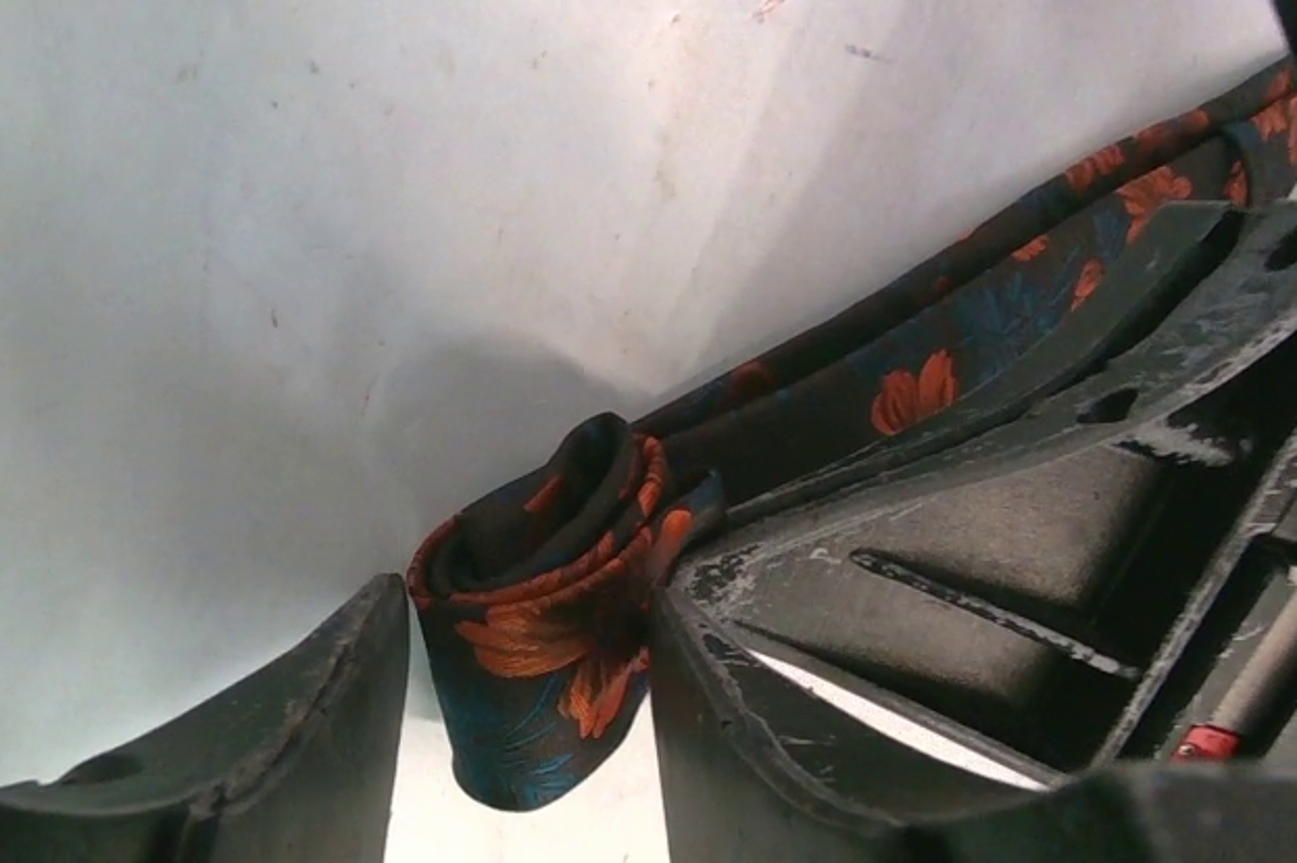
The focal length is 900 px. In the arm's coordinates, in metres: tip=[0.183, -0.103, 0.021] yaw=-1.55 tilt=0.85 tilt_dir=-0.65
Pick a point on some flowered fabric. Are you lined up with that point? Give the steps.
Flowered fabric: at (541, 568)
Where the gripper would land if lowered vertically: (522, 608)
Offset right in the picture ≈ -0.004 m
Offset up in the picture ≈ 0.011 m
Picture right, in the arm's axes = (cos(yaw), sin(yaw)) = (cos(-1.55), sin(-1.55)) = (0.021, -1.000)
Picture up, in the arm's axes = (-sin(yaw), cos(yaw)) = (1.000, 0.021)
Move = offset right × picture right + offset up × picture up = -0.004 × (0.021, -1.000) + 0.011 × (1.000, 0.021) = (0.011, 0.004) m
New position = tip + move = (0.183, -0.103) + (0.011, 0.004) = (0.194, -0.099) m
Length of the move = √(0.011² + 0.004²) = 0.012 m
Lined up (within 0.02 m)? 0.012 < 0.02, so yes
